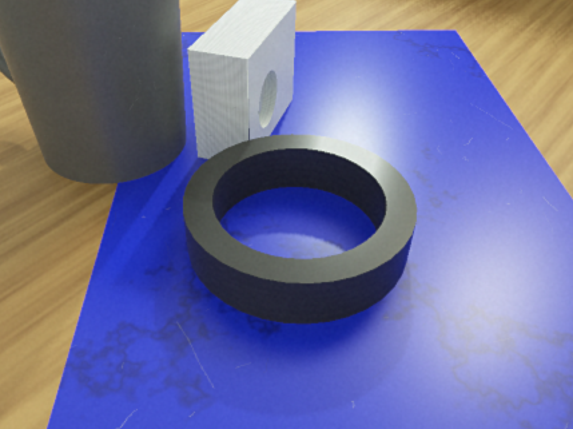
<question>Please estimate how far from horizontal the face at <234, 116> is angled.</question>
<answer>90°</answer>
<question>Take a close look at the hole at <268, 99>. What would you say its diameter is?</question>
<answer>1.2 inches</answer>
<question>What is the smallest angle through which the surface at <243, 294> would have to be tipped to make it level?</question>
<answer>90°</answer>
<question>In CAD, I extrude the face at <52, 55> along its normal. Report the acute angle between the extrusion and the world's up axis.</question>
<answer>88°</answer>
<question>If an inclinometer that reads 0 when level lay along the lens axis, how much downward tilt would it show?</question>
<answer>41°</answer>
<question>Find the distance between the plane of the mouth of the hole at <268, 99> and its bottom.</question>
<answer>0.3 inches</answer>
